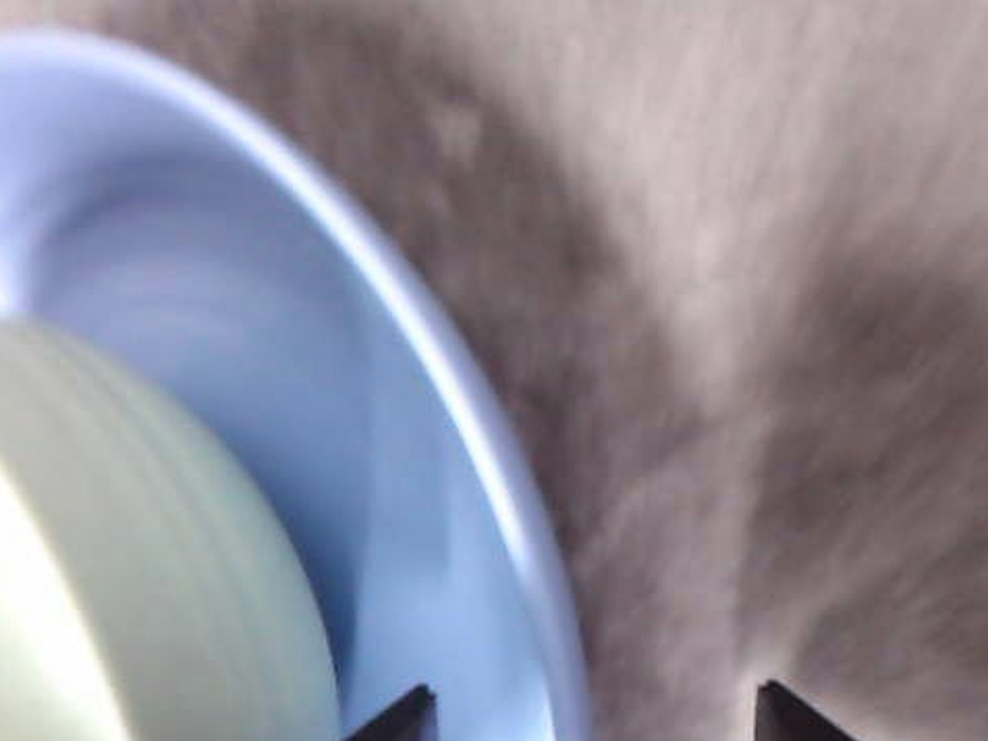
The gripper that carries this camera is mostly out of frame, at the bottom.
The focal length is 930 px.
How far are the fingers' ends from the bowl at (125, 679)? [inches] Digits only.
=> 2
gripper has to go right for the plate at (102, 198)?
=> No
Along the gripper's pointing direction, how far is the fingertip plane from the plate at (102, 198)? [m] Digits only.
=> 0.07
